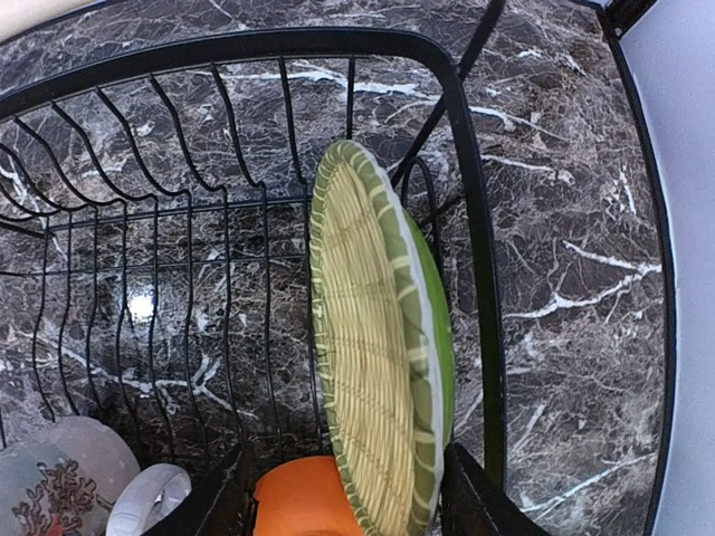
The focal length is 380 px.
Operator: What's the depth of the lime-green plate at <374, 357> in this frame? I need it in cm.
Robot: 17.3 centimeters
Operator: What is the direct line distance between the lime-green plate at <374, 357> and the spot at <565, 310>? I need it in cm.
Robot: 17.9 centimeters
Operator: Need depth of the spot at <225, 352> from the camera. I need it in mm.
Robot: 253 millimeters
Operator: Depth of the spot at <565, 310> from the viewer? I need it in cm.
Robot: 26.1 centimeters
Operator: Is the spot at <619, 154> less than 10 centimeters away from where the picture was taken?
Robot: no
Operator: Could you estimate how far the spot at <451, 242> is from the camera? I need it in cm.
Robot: 26.5 centimeters
